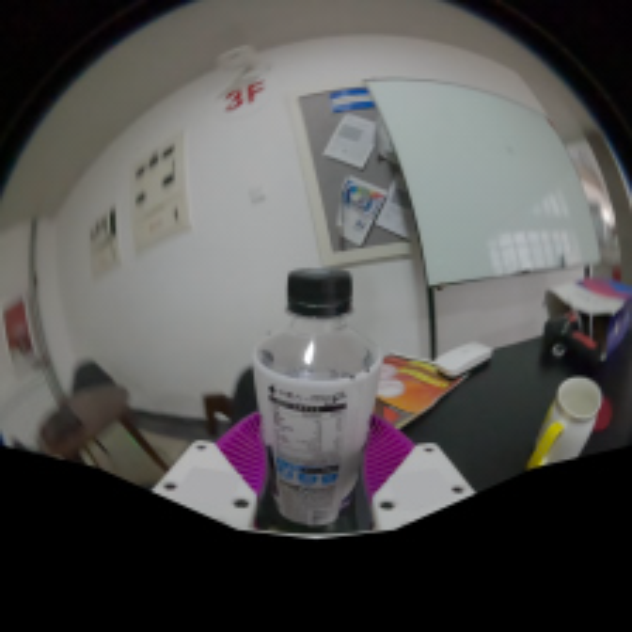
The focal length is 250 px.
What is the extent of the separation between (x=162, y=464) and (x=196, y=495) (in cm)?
135.5

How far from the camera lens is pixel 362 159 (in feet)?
3.30

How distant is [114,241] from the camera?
4.477ft

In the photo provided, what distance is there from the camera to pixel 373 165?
39.62 inches

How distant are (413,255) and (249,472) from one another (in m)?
1.18

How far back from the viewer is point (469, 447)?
23.2cm

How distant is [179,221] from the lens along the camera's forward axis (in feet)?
4.07

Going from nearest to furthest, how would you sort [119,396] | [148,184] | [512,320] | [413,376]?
1. [413,376]
2. [119,396]
3. [512,320]
4. [148,184]

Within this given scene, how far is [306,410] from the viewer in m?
0.09

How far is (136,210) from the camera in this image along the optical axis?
1265 millimetres

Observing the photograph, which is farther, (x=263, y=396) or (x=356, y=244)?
(x=356, y=244)

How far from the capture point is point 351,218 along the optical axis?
1.09m

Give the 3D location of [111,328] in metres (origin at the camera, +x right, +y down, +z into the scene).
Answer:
(-1.790, 0.119, 1.579)

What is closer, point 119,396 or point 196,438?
point 119,396

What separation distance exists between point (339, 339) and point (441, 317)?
47.56 inches

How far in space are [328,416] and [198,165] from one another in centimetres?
156.8

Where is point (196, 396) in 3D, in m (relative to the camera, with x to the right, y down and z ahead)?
(-0.859, 0.580, 1.546)

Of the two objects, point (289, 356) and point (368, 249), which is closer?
point (289, 356)

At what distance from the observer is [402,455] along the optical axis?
0.10 m

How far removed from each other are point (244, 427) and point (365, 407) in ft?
0.21

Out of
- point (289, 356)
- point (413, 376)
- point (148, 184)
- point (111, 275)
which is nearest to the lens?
point (289, 356)

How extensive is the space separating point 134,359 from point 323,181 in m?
1.91

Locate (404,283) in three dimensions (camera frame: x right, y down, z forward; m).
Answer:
(0.429, -0.153, 1.140)
